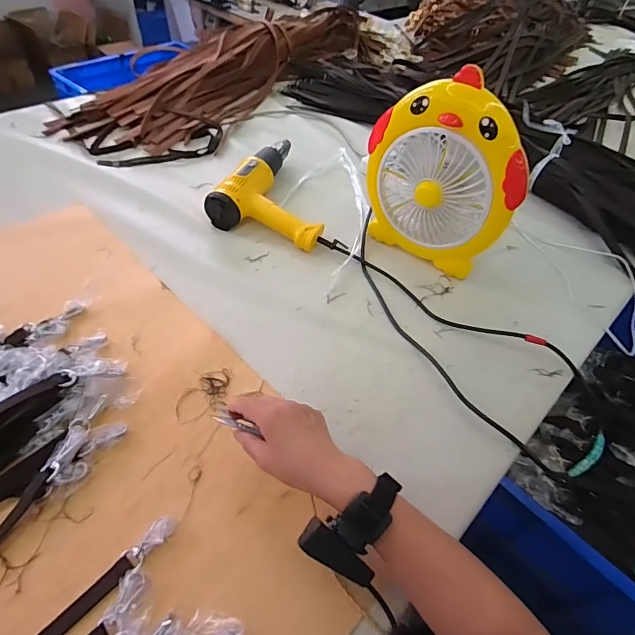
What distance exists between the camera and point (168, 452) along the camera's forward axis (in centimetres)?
49.5

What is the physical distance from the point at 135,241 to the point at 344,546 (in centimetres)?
57.4

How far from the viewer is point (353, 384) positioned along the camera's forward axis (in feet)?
1.877

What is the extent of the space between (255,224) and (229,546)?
1.722ft

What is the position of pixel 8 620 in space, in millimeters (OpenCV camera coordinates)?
(-274, 269, 388)

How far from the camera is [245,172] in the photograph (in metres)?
0.780

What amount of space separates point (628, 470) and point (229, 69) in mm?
1337

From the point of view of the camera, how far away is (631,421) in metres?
1.005

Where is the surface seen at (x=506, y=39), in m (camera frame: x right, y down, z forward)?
(0.598, -0.879, 1.330)

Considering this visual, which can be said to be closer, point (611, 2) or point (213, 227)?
point (213, 227)

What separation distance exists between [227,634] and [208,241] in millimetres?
564

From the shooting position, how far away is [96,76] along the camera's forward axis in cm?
173.2

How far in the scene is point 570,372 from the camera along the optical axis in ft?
1.907

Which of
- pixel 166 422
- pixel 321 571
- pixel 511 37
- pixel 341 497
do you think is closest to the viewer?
pixel 341 497

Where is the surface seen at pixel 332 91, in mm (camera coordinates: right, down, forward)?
(40, -589, 1110)

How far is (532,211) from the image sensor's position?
2.776 ft

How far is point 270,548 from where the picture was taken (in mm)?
434

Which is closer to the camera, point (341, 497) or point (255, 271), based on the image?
point (341, 497)

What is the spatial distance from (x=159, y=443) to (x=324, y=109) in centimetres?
92.0

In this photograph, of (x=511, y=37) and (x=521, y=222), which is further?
(x=511, y=37)

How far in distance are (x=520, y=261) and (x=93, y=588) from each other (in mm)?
744

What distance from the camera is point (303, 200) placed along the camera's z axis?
0.837 m

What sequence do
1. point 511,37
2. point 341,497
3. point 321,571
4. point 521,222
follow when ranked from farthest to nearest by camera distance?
point 511,37 > point 521,222 > point 321,571 > point 341,497
